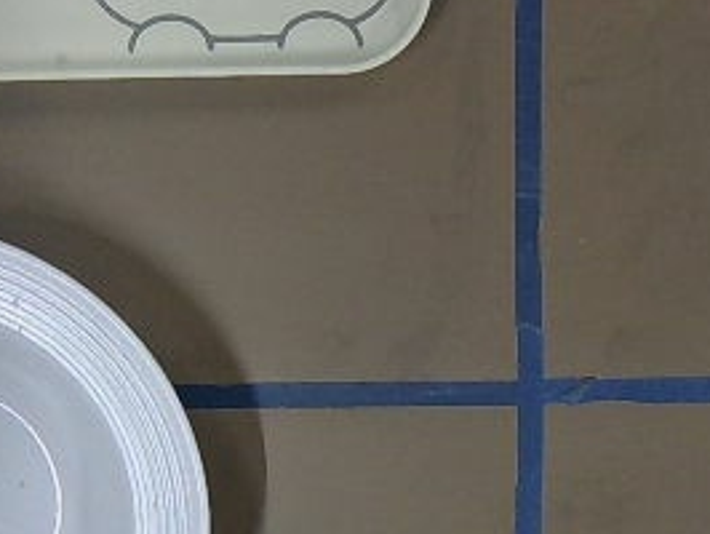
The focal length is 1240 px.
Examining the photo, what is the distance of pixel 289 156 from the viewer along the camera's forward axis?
0.478 m

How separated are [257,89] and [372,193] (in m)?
0.058

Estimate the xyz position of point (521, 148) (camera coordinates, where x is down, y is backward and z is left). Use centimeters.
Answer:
(-4.5, -47.3, -6.4)

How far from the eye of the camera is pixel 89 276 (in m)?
0.488

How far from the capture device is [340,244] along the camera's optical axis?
0.480 m

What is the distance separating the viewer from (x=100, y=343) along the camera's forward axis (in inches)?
18.01

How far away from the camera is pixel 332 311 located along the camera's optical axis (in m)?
0.483

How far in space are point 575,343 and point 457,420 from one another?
2.17 inches

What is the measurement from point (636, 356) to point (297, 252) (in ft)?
0.452

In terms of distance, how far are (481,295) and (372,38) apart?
0.346ft

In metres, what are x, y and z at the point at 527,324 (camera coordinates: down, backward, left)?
(0.022, -0.479, -0.067)

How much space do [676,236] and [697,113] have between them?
47mm

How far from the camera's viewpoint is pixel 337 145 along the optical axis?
1.564ft

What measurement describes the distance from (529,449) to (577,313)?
0.187ft

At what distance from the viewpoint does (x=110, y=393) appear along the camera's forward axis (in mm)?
461

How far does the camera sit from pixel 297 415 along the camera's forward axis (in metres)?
0.487

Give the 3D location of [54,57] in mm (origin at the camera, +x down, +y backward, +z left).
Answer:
(-78, -479, 111)

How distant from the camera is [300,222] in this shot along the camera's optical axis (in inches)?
18.92
